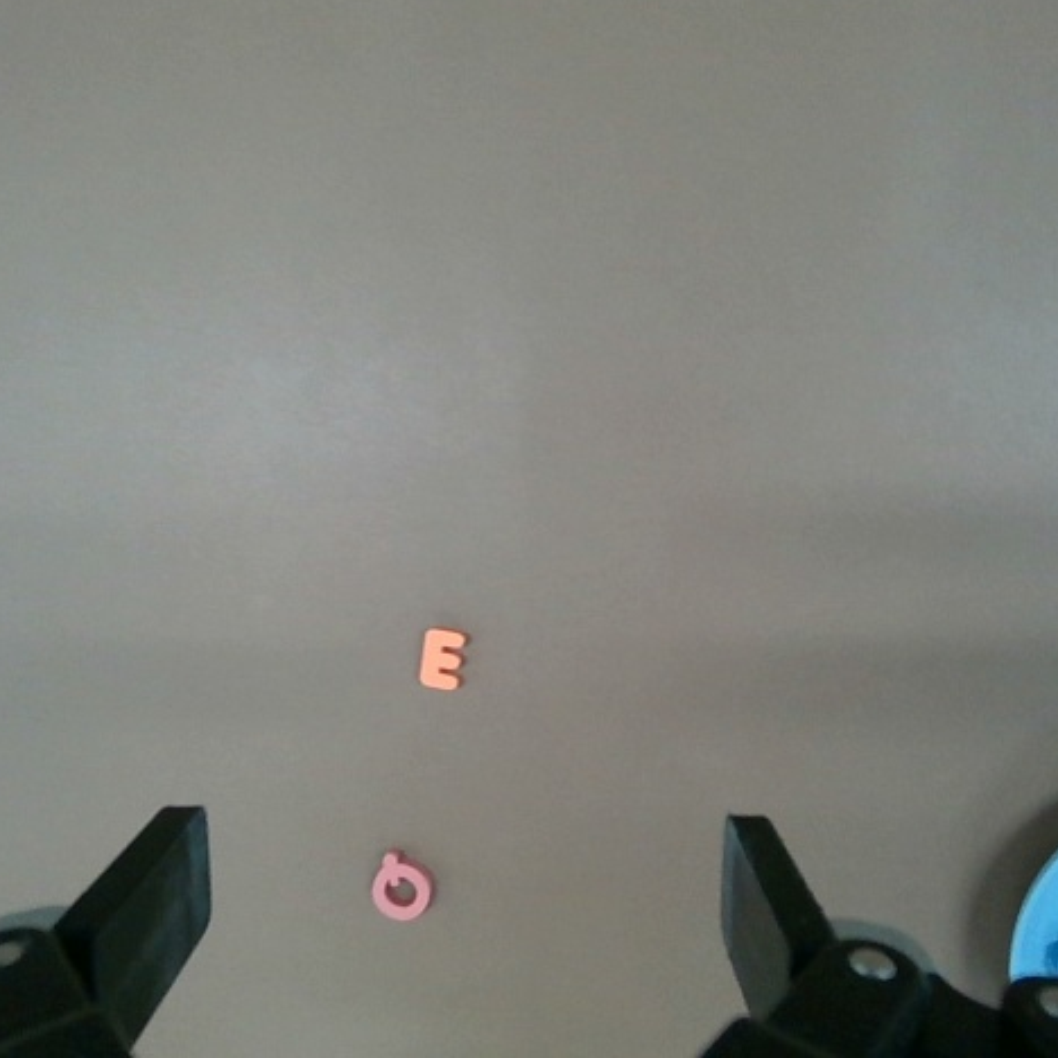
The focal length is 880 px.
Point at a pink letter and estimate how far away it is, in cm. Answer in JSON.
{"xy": [399, 889], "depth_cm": 49.1}
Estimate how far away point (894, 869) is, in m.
0.459
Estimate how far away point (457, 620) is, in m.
0.475
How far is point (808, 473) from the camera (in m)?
0.448
